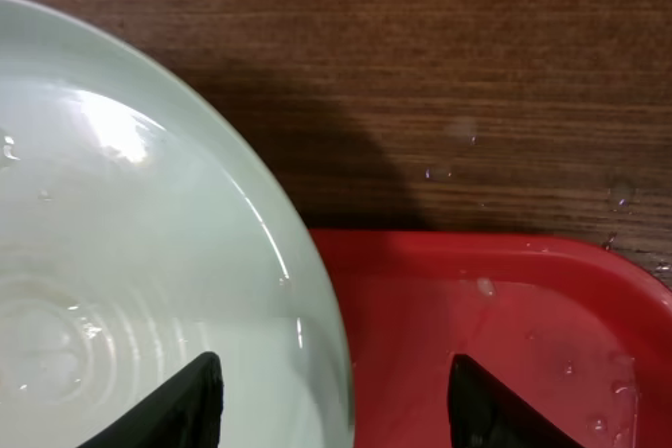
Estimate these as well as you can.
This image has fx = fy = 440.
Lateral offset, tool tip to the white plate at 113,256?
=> left by 6.6 centimetres
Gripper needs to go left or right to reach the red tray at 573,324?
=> right
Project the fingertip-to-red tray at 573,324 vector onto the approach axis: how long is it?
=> 3.2 centimetres
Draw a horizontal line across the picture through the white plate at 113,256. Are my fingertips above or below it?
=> below
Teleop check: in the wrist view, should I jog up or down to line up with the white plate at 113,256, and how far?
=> up by 0.5 centimetres
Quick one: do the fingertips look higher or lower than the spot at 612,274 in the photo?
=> lower
